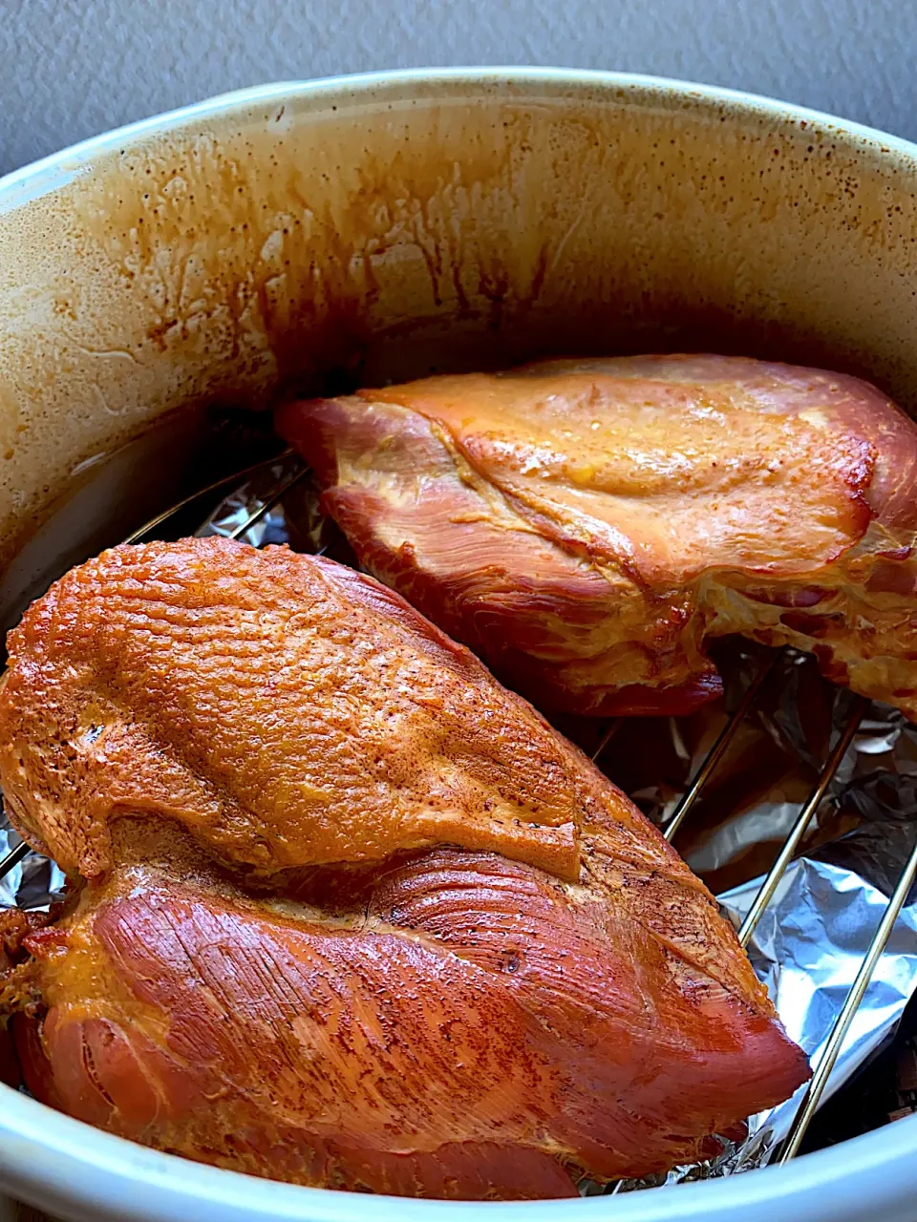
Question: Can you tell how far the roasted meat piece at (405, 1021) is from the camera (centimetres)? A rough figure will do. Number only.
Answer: 35

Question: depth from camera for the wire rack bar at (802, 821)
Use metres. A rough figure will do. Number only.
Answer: 0.45

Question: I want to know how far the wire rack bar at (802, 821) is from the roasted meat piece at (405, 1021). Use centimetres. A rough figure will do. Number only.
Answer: 14

